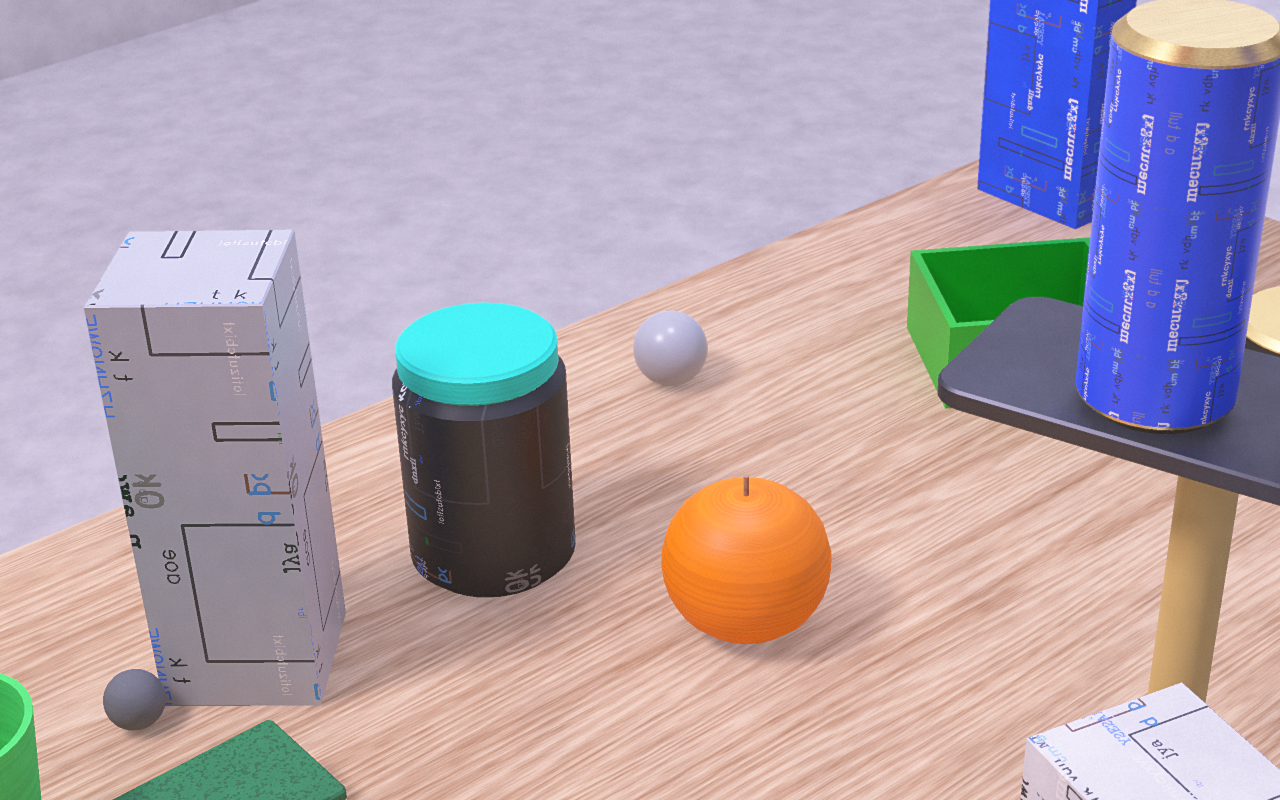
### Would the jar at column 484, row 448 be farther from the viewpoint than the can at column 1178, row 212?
yes

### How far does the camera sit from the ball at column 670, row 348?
106.6 centimetres

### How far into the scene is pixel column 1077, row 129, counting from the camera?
122.0 centimetres

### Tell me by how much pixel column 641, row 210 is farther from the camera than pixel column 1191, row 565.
231.9 centimetres

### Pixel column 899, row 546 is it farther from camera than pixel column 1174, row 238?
yes

